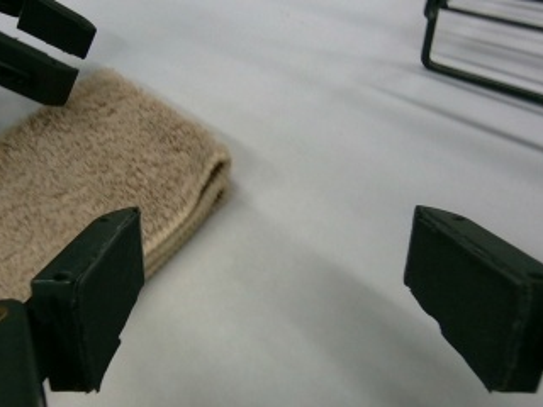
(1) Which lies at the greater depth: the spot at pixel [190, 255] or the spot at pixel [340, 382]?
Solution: My answer is the spot at pixel [190, 255].
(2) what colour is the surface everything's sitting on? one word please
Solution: white
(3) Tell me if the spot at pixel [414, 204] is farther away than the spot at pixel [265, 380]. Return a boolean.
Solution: true
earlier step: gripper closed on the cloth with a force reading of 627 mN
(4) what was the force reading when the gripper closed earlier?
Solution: the force reading was 627 mN.
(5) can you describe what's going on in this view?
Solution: a folded, fuzzy beige cloth lies on a pale, smooth surface at the left. part of a black wire rack or frame shows in the top right corner. dark gripper fingers poke in from the lower left and right, and more dark parts show at the top left.
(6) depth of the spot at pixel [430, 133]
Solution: Its depth is about 17.4 cm.
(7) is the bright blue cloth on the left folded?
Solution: the cloth on the left does look folded, but it's tan or beige rather than bright blue.
